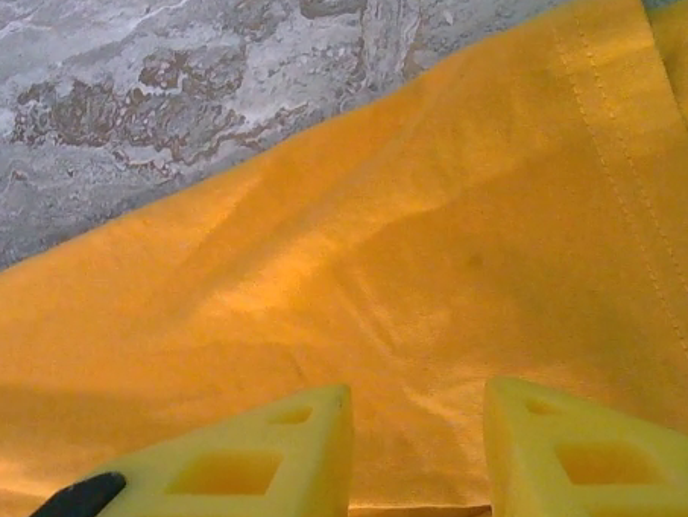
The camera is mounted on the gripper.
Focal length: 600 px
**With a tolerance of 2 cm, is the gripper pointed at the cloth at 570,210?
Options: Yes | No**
No

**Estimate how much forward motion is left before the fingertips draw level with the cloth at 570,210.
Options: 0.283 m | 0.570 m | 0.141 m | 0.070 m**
0.070 m

